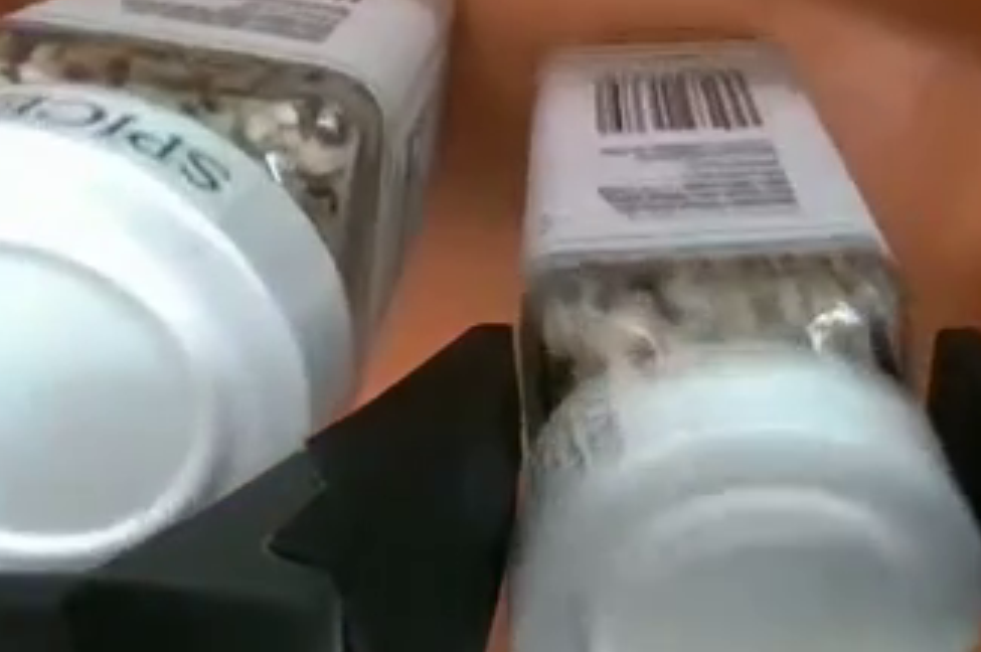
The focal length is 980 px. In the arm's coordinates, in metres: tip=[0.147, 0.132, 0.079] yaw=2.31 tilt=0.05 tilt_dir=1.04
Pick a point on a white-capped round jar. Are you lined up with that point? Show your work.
White-capped round jar: at (701, 224)
Going straight down, the gripper lands at: (733, 363)
Offset right in the picture ≈ -0.004 m
Offset up in the picture ≈ 0.017 m
Picture right, in the arm's axes = (cos(yaw), sin(yaw)) = (cos(2.31), sin(2.31)) = (-0.674, 0.739)
Picture up, in the arm's axes = (-sin(yaw), cos(yaw)) = (-0.739, -0.674)
Move = offset right × picture right + offset up × picture up = -0.004 × (-0.674, 0.739) + 0.017 × (-0.739, -0.674) = (-0.010, -0.014) m
Goal = tip + move = (0.147, 0.132) + (-0.010, -0.014) = (0.137, 0.118) m
Distance to move = √((-0.010)² + (-0.014)²) = 0.017 m
Lined up (within 0.02 m)? 0.017 < 0.02, so yes
